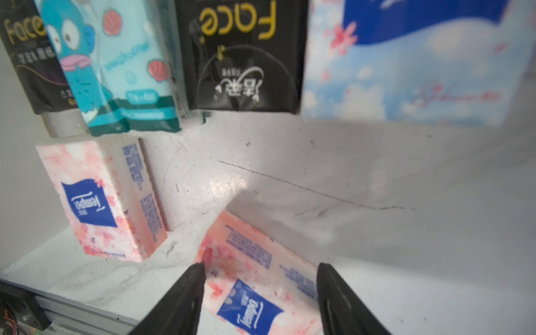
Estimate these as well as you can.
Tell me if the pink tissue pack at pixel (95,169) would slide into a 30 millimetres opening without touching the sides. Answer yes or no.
No.
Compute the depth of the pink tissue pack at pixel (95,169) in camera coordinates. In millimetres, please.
99 millimetres.
